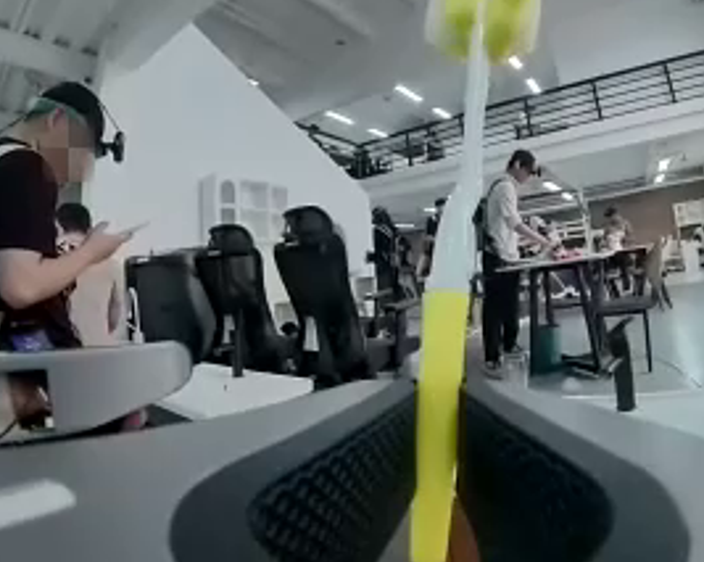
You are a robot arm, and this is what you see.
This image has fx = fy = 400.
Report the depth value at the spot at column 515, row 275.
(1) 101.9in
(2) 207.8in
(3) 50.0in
1

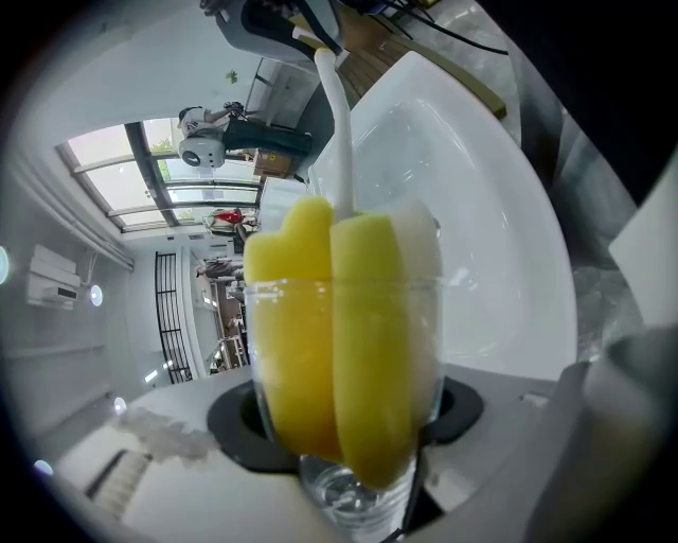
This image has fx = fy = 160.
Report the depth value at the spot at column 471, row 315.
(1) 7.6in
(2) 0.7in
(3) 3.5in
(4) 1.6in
1

